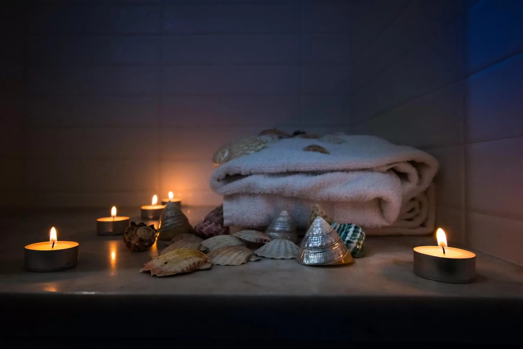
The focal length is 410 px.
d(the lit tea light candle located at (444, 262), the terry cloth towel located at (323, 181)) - 12.9 centimetres
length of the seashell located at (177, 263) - 4.6 centimetres
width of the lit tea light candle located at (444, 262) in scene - 3.9 centimetres
